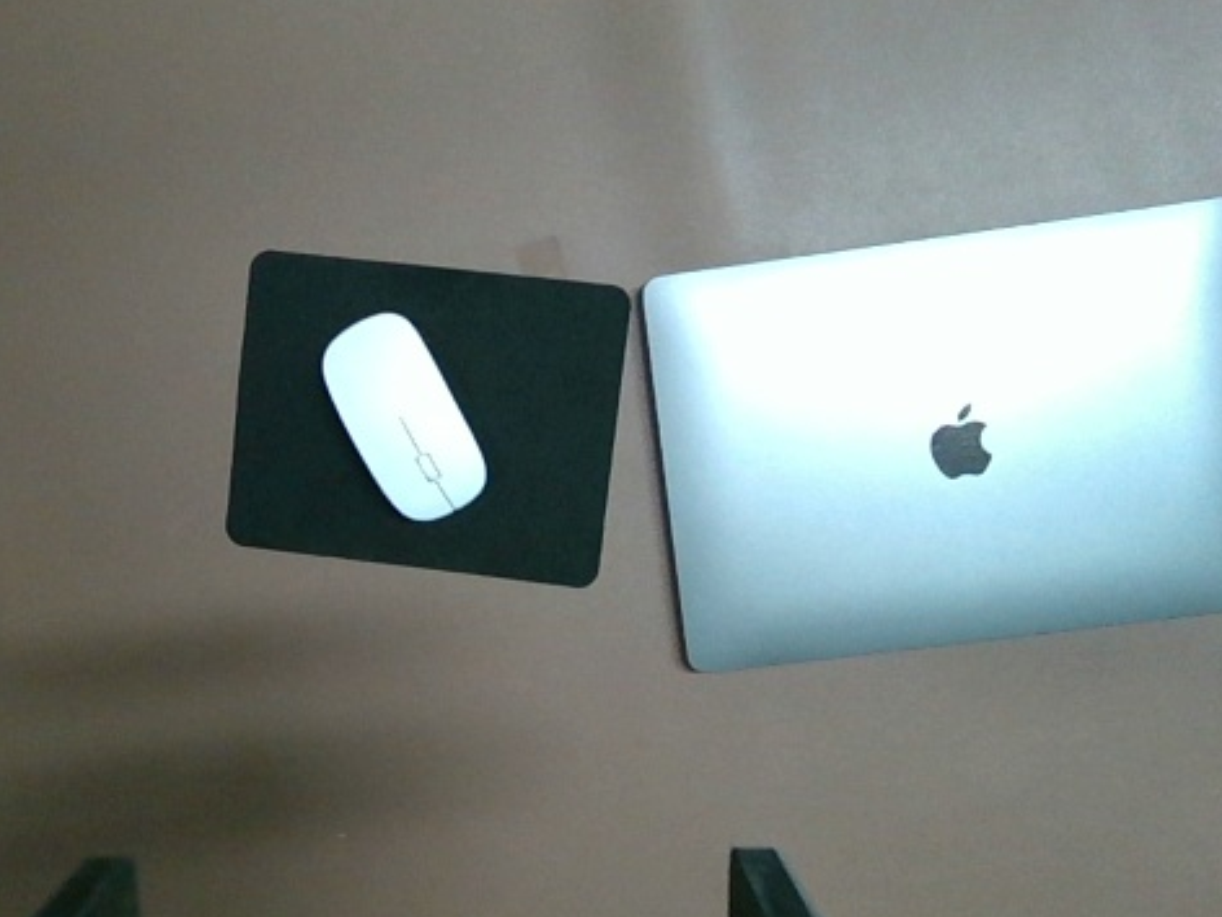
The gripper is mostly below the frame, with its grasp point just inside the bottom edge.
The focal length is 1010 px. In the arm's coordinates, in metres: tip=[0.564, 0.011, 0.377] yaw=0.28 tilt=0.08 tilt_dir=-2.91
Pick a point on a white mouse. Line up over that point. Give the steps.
White mouse: pixel (381, 379)
Where the gripper would land: (543, 551)
Error right in the picture ≈ -0.080 m
Error up in the picture ≈ 0.093 m
Picture right, in the arm's axes = (cos(yaw), sin(yaw)) = (cos(0.28), sin(0.28)) = (0.961, 0.276)
Picture up, in the arm's axes = (-sin(yaw), cos(yaw)) = (-0.276, 0.961)
Move = error right · picture right + error up · picture up = -0.080 · (0.961, 0.276) + 0.093 · (-0.276, 0.961) = (-0.103, 0.067) m
Target = tip + move = (0.564, 0.011) + (-0.103, 0.067) = (0.461, 0.078) m
Distance to move = √((-0.103)² + 0.067²) = 0.123 m
Lined up to begin with (within 0.02 m)? 0.123 ≥ 0.02, so no
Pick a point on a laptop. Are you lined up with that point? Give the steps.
Laptop: pixel (964, 439)
Where the gripper would land: (543, 551)
Error right in the picture ≈ 0.219 m
Error up in the picture ≈ 0.056 m
Picture right, in the arm's axes = (cos(yaw), sin(yaw)) = (cos(0.28), sin(0.28)) = (0.961, 0.276)
Picture up, in the arm's axes = (-sin(yaw), cos(yaw)) = (-0.276, 0.961)
Move = error right · picture right + error up · picture up = 0.219 · (0.961, 0.276) + 0.056 · (-0.276, 0.961) = (0.195, 0.114) m
Target = tip + move = (0.564, 0.011) + (0.195, 0.114) = (0.759, 0.125) m
Distance to move = √(0.195² + 0.114²) = 0.226 m
Lined up (within 0.02 m)? 0.226 ≥ 0.02, so no
